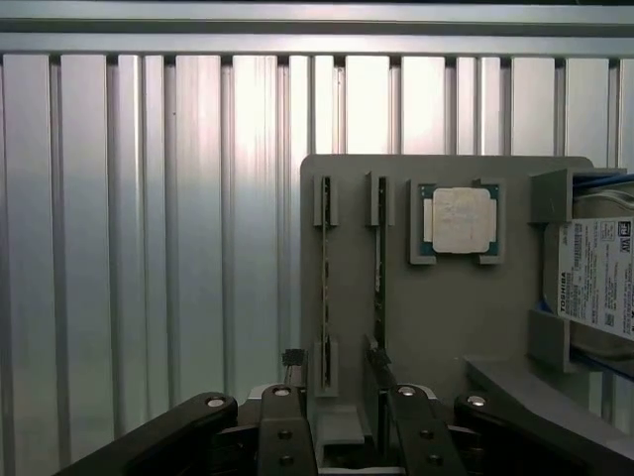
Q1. what is distance of the holder at column 447, row 318 to the camera
Give it in cm. Digits only.
A1. 27.1

Q2. what is distance of the ram sticks at column 325, row 277 to the camera
Give it in cm. Digits only.
A2. 26.1

Q3. what is distance of the labelled hard drive at column 594, row 277 to the camera
Give it in cm. Digits only.
A3. 21.8

Q4. what is distance of the spot at column 551, row 259 to the camera
Give it in cm. Digits only.
A4. 25.7

Q5. what is distance of the spot at column 20, row 424 to the camera
Give it in cm. Digits only.
A5. 27.6

Q6. what is distance of the CPU at column 459, row 221 to the camera
Give it in cm. Digits only.
A6. 25.7

Q7. how far is it the ram sticks at column 325, row 277 to the holder at column 447, row 318
Give it in cm. Digits only.
A7. 9.1

Q8. What's the camera's distance to the spot at column 56, row 443 (cm)? Digits only.
A8. 27.7

